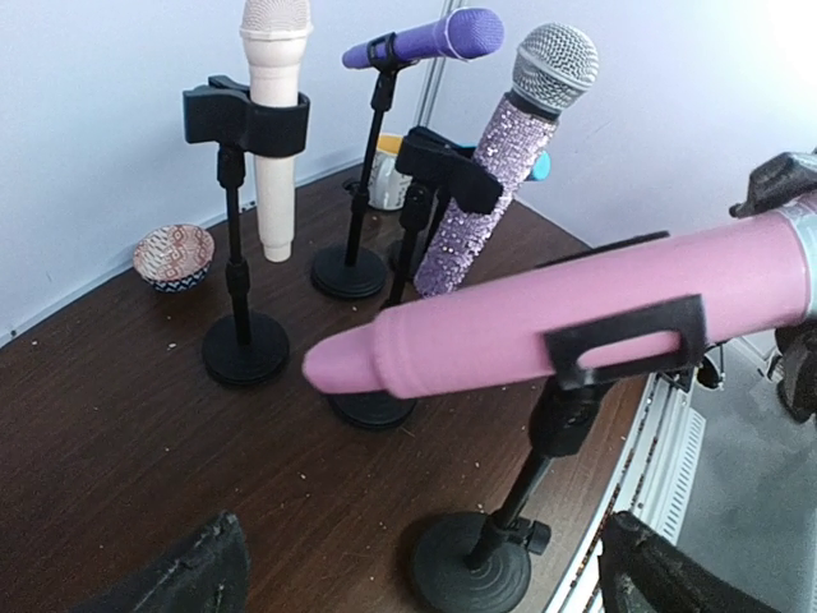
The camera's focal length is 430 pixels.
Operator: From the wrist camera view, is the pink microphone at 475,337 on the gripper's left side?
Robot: no
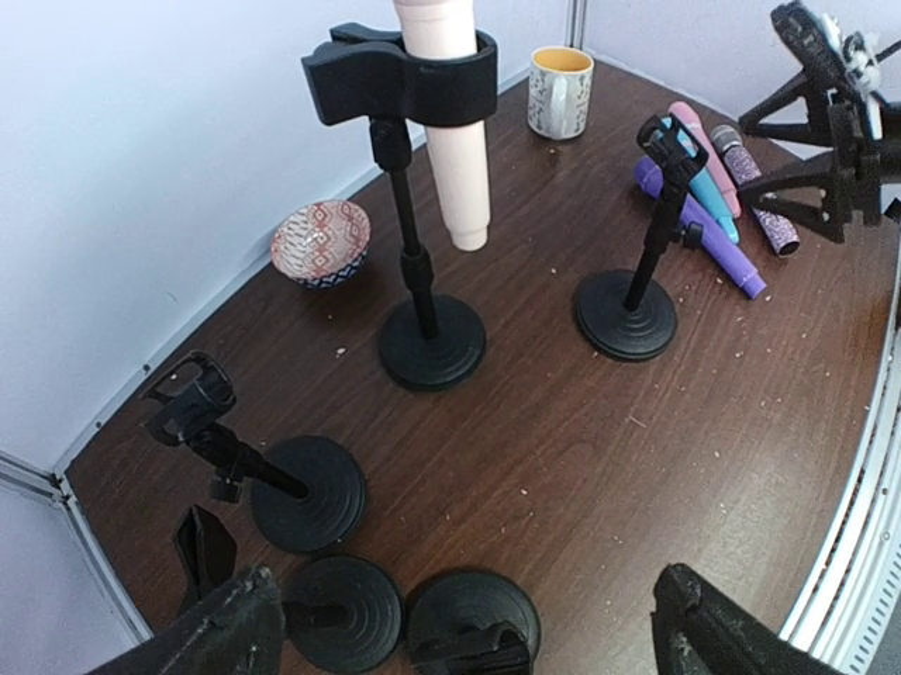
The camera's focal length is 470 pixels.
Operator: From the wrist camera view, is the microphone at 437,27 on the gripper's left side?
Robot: yes
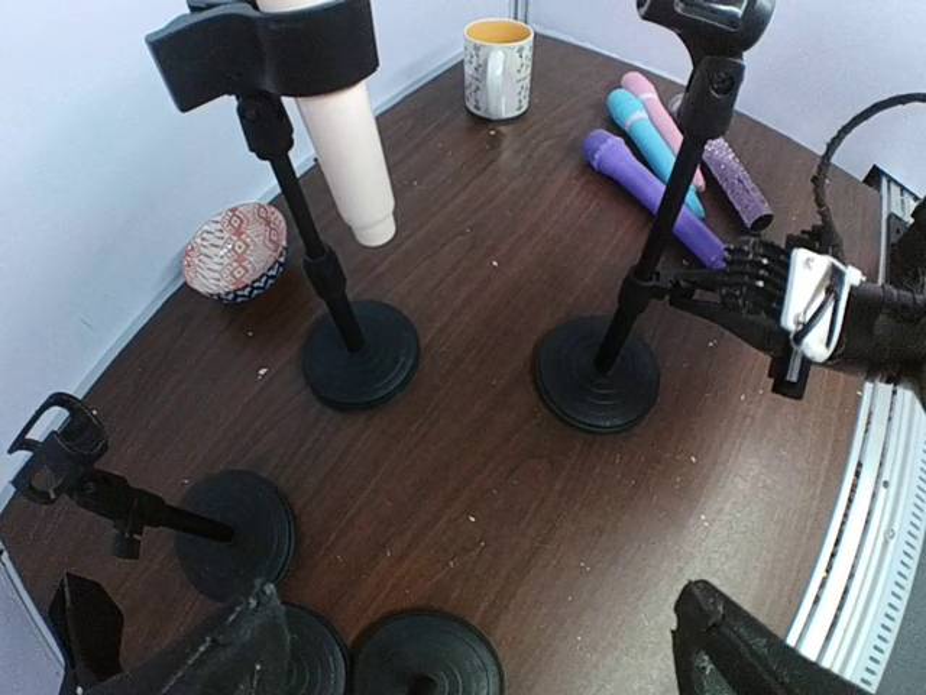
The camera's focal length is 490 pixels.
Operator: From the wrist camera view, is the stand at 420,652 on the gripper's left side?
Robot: yes
